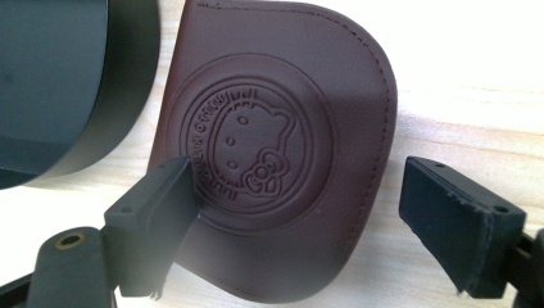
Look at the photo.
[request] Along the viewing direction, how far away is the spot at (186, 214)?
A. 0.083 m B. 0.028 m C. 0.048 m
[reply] A
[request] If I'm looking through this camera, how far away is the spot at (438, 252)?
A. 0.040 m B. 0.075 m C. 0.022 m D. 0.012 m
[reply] B
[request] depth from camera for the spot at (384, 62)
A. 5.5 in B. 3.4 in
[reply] B
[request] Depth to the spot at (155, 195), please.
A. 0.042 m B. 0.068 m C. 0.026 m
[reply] B
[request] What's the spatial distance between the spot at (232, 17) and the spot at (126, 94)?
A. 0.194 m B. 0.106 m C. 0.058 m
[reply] C
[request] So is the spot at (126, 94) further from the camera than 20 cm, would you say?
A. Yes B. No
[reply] B
